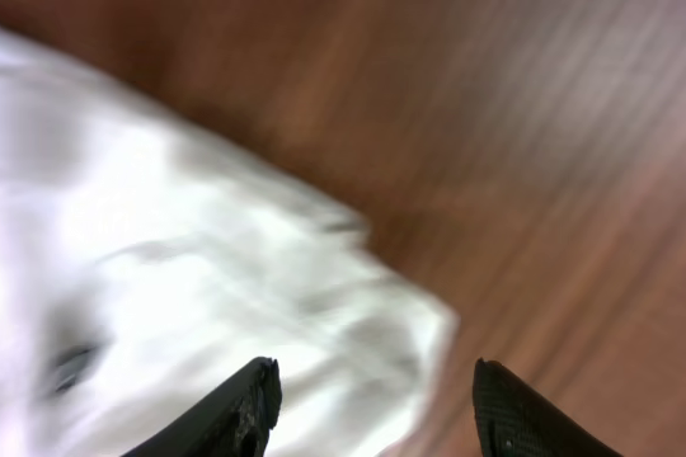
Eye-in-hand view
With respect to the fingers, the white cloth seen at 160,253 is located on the left.
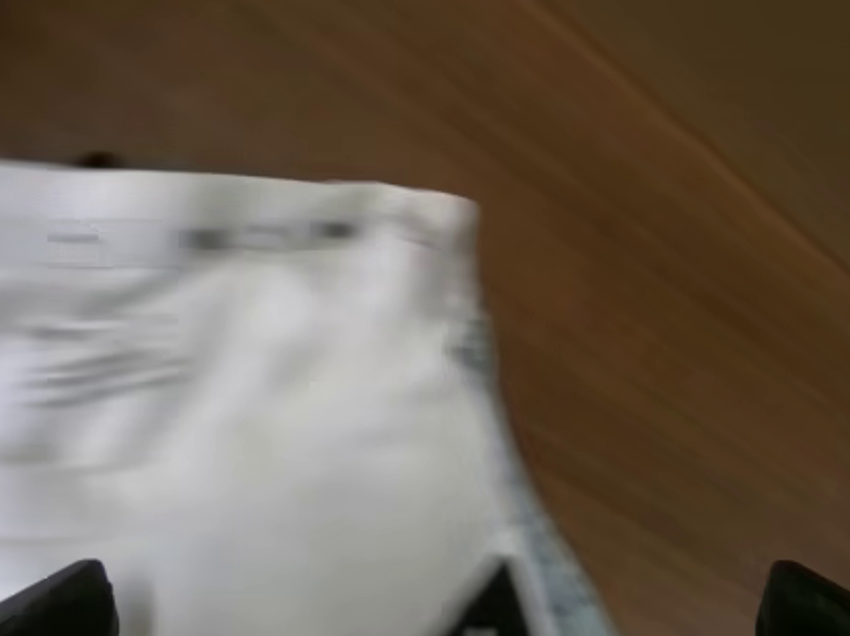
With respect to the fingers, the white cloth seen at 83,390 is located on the left.
